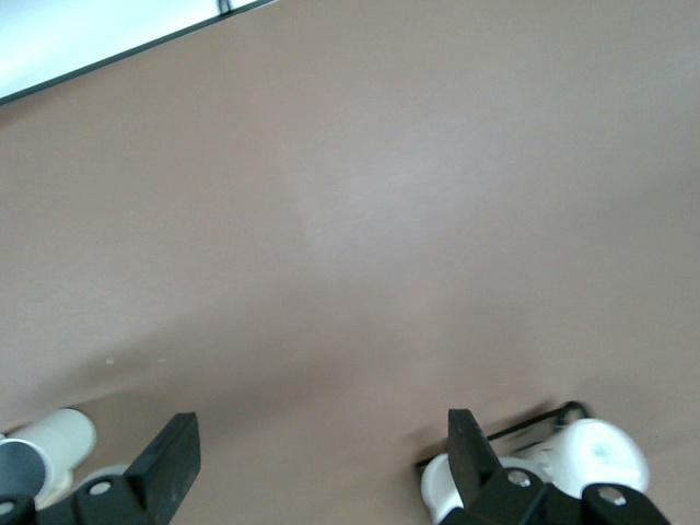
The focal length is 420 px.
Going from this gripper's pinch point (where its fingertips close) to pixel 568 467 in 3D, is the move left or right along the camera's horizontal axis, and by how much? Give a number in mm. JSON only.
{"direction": "right", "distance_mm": 249}

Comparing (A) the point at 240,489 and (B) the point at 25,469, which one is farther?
(A) the point at 240,489

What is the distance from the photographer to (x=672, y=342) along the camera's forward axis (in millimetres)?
602

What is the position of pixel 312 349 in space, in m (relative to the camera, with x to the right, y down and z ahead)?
(-0.056, 0.119, 0.590)

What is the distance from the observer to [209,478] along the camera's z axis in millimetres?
598

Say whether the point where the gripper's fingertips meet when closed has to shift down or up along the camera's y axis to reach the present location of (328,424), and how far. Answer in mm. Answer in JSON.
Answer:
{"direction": "down", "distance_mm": 168}

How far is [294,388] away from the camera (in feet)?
1.945

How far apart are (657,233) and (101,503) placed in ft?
2.299

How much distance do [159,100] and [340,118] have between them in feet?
0.797

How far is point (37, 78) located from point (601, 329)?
2.741ft

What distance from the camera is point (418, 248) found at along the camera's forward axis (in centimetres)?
58.3

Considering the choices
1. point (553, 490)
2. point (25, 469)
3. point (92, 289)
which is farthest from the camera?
point (92, 289)

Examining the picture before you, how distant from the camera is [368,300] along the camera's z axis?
0.587 meters

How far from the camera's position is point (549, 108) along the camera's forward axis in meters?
0.574

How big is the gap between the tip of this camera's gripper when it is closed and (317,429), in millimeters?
469

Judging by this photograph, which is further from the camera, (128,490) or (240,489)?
(240,489)

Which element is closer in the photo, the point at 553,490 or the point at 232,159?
the point at 553,490

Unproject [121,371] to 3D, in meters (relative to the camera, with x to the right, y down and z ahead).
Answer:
(-0.321, 0.149, 0.584)

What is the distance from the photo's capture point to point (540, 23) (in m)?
0.565

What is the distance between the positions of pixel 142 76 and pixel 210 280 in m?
0.286

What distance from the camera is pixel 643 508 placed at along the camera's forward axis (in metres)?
0.091

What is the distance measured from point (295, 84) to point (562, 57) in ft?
1.193

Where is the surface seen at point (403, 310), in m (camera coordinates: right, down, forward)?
(0.070, 0.064, 0.589)

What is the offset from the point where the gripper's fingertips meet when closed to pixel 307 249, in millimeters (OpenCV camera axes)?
(-50, -79, 415)

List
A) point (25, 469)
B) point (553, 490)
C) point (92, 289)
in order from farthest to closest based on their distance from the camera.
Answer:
point (92, 289), point (25, 469), point (553, 490)

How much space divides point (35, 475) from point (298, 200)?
454 millimetres

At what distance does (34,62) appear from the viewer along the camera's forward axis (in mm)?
537
